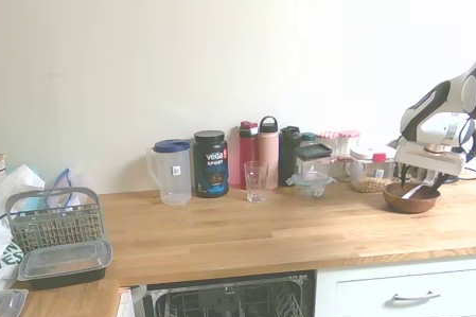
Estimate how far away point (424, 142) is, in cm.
115.2
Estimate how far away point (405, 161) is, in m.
1.326
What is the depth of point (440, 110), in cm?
100.3
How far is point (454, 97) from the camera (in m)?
0.954
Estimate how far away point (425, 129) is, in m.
1.123
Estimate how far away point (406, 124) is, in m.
1.138
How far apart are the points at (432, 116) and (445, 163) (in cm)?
30.4
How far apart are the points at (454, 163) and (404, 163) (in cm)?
13.6
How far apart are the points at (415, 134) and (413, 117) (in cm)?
5.3
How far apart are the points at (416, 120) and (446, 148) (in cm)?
22.1
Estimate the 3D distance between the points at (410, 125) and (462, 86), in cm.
19.6
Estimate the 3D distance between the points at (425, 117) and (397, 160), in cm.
29.9
